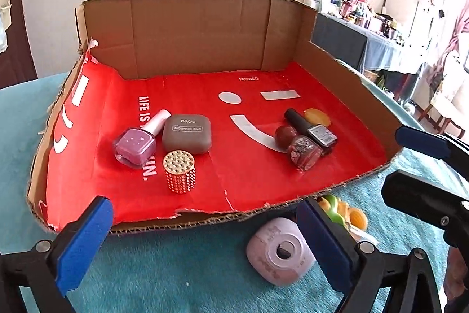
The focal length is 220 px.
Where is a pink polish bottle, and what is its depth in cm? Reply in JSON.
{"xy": [134, 147], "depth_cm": 20.1}
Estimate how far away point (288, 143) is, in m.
0.226
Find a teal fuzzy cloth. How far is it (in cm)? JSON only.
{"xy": [182, 296], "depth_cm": 12.7}
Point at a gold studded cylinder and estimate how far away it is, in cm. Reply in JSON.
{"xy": [178, 163], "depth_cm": 18.0}
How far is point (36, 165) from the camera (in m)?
0.124
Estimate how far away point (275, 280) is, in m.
0.128
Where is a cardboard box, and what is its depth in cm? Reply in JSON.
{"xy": [150, 34], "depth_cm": 29.7}
